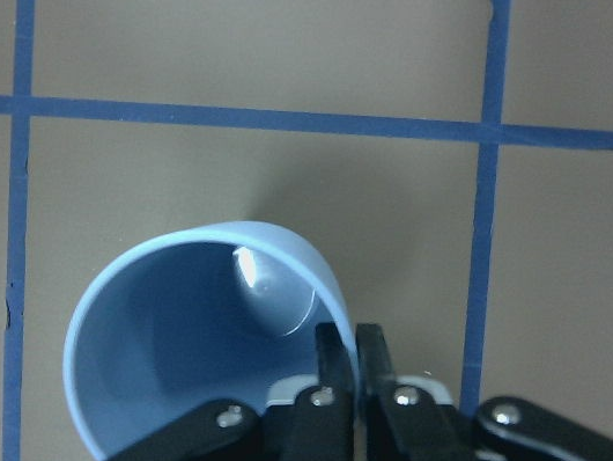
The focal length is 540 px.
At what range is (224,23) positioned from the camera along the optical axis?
0.873ft

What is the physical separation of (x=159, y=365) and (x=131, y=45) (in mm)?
162

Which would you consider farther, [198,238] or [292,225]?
[292,225]

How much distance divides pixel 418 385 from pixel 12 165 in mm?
244

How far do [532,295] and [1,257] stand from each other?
0.271 meters

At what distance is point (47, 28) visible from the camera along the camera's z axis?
0.890 feet

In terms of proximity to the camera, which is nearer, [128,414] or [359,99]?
[128,414]

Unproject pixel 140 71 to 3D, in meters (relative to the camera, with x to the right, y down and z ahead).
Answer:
(-0.083, -0.079, 0.270)

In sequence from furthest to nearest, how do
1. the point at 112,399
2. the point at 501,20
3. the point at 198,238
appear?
the point at 501,20
the point at 112,399
the point at 198,238

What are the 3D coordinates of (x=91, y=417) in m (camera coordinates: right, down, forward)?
(-0.062, 0.054, 0.158)

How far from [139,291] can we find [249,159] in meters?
0.102

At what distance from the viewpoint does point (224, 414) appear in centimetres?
10.8

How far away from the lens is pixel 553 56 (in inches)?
10.20

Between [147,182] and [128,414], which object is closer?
[128,414]

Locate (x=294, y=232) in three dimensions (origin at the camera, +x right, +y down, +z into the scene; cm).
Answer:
(-0.6, 0.1, 27.2)

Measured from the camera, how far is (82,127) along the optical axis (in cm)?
27.4

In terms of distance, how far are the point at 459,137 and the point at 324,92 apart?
7.0cm

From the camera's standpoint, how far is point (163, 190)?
27.4cm

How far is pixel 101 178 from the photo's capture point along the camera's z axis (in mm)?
275

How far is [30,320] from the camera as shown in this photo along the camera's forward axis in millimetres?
282

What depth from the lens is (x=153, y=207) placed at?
0.275m

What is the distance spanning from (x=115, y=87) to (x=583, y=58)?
0.229 meters

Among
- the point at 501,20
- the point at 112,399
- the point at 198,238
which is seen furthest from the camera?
the point at 501,20
